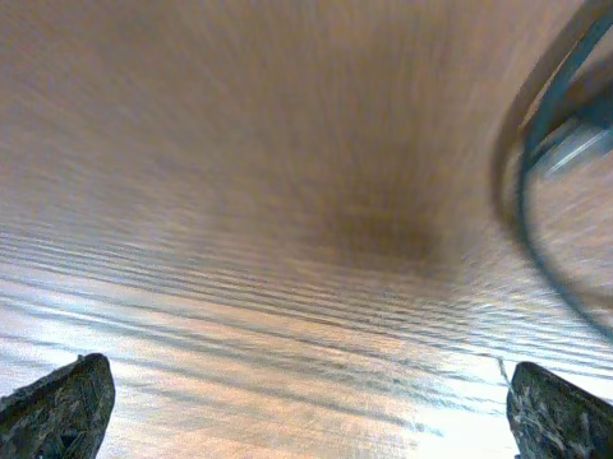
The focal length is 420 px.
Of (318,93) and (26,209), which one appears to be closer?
(318,93)

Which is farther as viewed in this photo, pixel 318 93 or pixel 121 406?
pixel 121 406

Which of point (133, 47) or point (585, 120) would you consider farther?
point (133, 47)

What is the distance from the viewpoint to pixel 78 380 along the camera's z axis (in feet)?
0.271

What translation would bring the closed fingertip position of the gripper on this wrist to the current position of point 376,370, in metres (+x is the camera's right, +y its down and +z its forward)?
(0.021, 0.012, 0.040)

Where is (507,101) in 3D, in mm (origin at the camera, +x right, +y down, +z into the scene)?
(60, -38, 122)

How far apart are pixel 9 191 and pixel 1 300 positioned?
0.041 m

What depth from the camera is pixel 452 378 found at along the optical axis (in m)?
0.131

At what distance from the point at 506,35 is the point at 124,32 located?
0.122m

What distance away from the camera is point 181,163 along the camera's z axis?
140 mm

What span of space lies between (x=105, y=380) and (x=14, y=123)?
10.9cm

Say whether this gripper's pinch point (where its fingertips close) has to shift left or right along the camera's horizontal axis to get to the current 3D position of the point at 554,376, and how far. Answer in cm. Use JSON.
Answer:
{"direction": "right", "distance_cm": 4.8}

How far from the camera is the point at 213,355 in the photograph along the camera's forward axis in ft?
0.472

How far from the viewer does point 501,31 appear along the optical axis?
4.73 inches

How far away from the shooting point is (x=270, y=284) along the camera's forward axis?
0.138 metres

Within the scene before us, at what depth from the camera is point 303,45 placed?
0.427ft

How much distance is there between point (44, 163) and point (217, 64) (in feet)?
0.239

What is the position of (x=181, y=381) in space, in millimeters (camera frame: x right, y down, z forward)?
(-44, 54, 147)

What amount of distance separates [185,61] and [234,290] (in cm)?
7.8

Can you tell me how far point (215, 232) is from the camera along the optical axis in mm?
140

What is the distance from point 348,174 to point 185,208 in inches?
2.20

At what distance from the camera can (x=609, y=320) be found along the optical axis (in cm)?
12.2

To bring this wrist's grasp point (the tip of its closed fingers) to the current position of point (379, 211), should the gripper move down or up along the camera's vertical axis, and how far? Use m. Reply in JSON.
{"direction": "up", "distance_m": 0.040}

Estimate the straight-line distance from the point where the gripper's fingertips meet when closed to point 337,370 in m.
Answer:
0.045

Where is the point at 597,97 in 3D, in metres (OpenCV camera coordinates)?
(0.084, -0.038, 0.117)
